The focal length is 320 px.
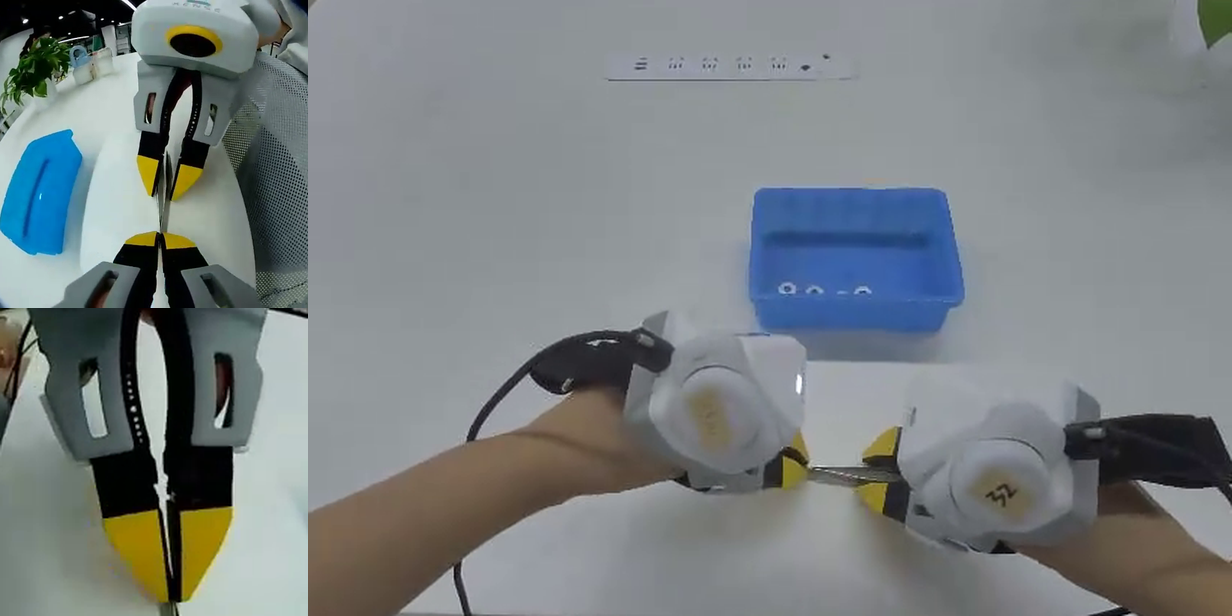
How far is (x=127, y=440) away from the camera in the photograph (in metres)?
0.11

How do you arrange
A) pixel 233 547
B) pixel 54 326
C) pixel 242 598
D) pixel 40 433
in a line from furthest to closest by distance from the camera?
1. pixel 40 433
2. pixel 233 547
3. pixel 242 598
4. pixel 54 326

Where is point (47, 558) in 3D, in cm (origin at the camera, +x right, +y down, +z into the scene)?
(-5.5, 4.7, 15.0)

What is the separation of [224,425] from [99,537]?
0.296 ft

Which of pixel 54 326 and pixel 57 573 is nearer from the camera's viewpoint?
pixel 54 326

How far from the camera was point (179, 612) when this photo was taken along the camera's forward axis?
0.431 feet

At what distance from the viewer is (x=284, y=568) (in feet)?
0.50

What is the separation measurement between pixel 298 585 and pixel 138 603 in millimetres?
84

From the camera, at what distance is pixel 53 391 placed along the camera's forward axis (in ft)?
0.33

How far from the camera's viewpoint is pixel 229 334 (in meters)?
0.10

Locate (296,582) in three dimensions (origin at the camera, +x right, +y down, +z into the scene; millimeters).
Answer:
(75, 61, 146)

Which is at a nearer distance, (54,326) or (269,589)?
(54,326)

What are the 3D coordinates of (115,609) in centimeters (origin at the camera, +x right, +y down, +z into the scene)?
(-1.9, 6.6, 13.2)

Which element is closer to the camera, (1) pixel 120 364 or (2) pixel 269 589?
(1) pixel 120 364

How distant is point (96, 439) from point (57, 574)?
0.08 meters

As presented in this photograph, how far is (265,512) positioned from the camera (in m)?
0.18

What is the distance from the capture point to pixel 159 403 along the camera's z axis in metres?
0.27

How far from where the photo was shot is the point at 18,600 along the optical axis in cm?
13.1

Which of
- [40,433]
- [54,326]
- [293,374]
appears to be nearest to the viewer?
[54,326]

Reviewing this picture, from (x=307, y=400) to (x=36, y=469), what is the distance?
0.27 m

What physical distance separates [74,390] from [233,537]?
116 mm

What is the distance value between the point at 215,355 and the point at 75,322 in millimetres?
48

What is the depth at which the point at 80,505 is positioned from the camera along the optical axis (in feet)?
0.58
